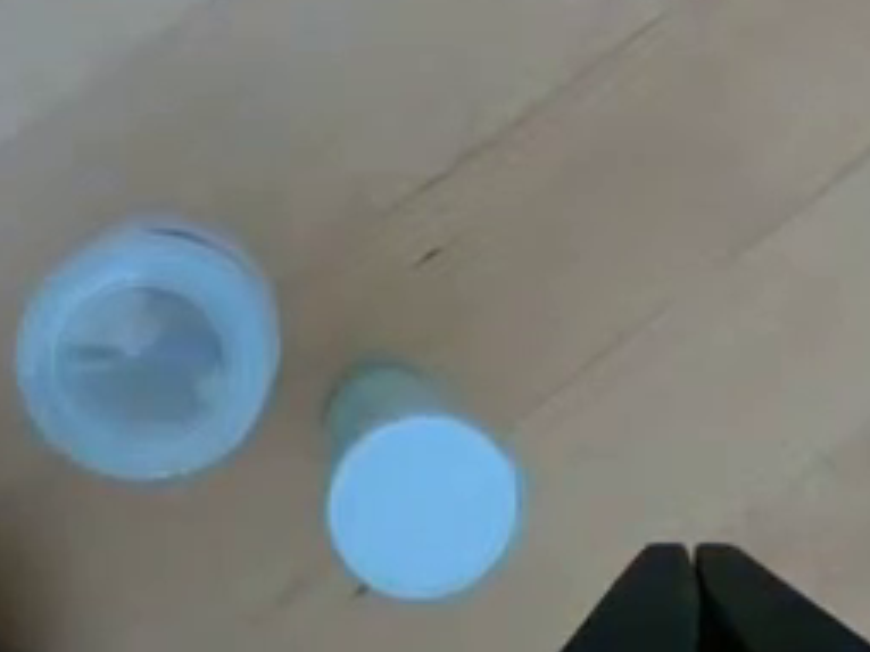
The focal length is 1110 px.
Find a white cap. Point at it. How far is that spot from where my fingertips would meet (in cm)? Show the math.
Where the fingertips would meet: at (675, 603), depth ≈ 11.0 cm
White cap: at (421, 486), depth ≈ 15.3 cm
Ahead = object depth − fingertip depth = 15.3 − 11.0 = 4.3 cm
Right of the fingertips ≈ -3.1 cm
Down from the fingertips ≈ -0.8 cm
Straight-line distance = √(ahead² + right² + down²) = √(4.3² + (-3.1)² + (-0.8)²) = 5.4 cm
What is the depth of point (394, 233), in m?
0.206
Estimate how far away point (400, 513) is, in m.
0.153
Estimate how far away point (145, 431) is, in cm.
14.2
